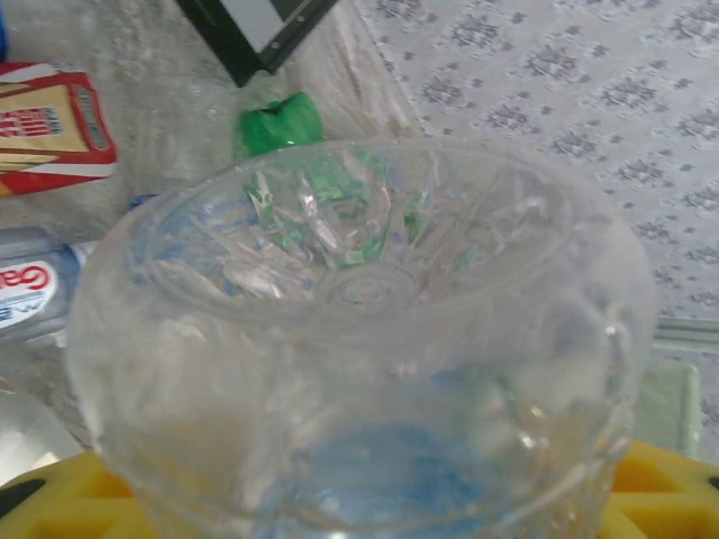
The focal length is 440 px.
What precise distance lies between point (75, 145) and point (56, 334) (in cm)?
11.6

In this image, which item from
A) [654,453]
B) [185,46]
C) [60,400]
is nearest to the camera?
[654,453]

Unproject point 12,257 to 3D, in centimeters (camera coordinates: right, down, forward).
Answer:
(-16.2, -0.6, 20.0)

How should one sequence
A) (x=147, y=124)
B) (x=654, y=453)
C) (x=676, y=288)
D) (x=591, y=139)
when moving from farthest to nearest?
(x=676, y=288), (x=591, y=139), (x=147, y=124), (x=654, y=453)

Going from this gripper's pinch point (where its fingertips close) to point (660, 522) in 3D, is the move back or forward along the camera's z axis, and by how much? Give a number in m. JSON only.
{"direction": "back", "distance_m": 0.035}

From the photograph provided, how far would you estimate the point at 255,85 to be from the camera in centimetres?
36.5

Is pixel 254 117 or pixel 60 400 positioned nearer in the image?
pixel 60 400

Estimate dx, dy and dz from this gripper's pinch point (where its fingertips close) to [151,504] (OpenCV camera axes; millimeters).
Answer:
(-30, -4, -35)

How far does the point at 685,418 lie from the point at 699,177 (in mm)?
279

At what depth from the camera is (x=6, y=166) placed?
7.68 inches

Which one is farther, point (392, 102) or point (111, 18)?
point (392, 102)

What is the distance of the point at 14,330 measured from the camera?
204 mm

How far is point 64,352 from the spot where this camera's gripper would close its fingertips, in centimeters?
24.8

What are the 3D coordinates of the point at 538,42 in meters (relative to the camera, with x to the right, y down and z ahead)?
(0.178, -0.234, 0.447)

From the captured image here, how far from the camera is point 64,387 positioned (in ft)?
0.857

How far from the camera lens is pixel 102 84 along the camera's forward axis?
0.274m

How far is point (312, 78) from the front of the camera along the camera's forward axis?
417 millimetres

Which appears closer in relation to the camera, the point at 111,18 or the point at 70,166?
the point at 70,166

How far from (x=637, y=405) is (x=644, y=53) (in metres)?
0.353

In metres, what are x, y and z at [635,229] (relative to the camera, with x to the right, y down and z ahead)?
(0.380, -0.057, 0.615)

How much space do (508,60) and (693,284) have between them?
1.536ft

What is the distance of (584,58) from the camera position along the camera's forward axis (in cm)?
44.4

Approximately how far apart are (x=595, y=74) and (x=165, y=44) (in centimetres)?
41.0

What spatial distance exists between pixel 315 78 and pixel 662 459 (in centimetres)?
42.1

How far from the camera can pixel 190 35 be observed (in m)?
0.320

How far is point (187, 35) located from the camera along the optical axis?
1.041 ft

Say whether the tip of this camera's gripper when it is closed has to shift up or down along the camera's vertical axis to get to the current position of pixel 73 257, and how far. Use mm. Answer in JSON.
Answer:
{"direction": "up", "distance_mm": 41}
